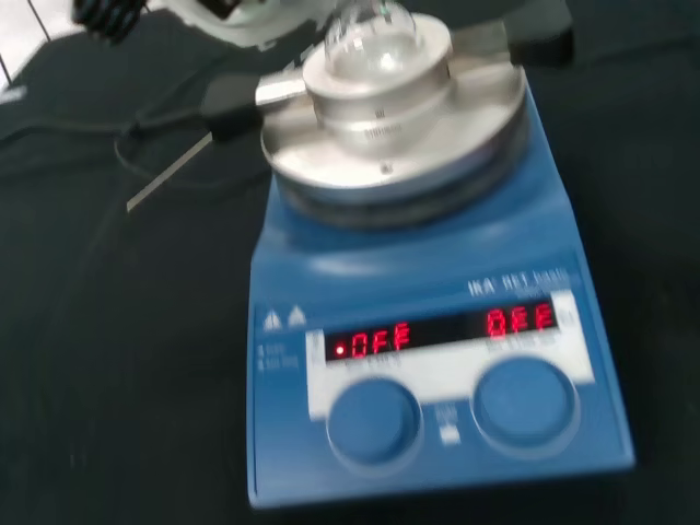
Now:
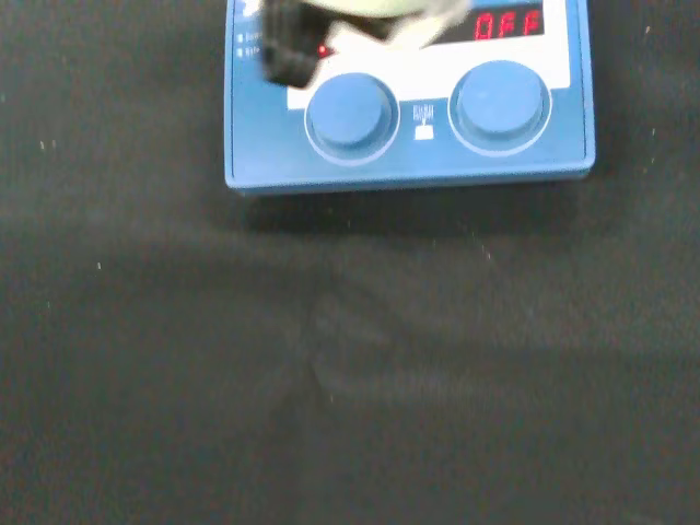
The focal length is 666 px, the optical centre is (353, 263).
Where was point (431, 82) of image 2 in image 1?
[450, 380]
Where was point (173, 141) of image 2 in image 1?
[199, 448]
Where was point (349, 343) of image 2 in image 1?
out of view
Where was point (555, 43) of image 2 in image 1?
[571, 336]
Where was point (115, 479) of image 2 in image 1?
out of view
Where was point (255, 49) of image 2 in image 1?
[275, 361]
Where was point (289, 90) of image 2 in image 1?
[310, 397]
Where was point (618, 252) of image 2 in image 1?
out of view
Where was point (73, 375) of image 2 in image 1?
out of view
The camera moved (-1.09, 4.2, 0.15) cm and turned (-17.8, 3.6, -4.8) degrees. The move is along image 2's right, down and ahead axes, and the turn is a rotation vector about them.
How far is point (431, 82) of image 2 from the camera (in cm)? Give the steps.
Match in image 1: (450, 380)
Lens distortion: small
Corrected for the turn = (450, 380) rotated by (17.8, -3.6, 4.8) degrees = (405, 177)
Disparity in y = 177 - 82 = 95 px
Pixels from centre = 177 - 263 = -86 px
Depth = (focal length · move down - pixels from centre · move ahead) / disparity = (666 · 4.2 - (-86) · 0.15) / 95 = (2797.2 - (-12.9)) / 95 = 2810.1 / 95 = 29.6 cm
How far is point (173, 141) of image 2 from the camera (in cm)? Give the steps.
Match in image 1: (199, 448)
Lens distortion: small
Corrected for the turn = (199, 448) rotated by (17.8, -3.6, 4.8) degrees = (154, 223)
Disparity in y = 223 - 141 = 82 px
Pixels from centre = 223 - 263 = -40 px
Depth = (focal length · move down - pixels from centre · move ahead) / disparity = (666 · 4.2 - (-40) · 0.15) / 82 = (2797.2 - (-6)) / 82 = 2803.2 / 82 = 34.2 cm
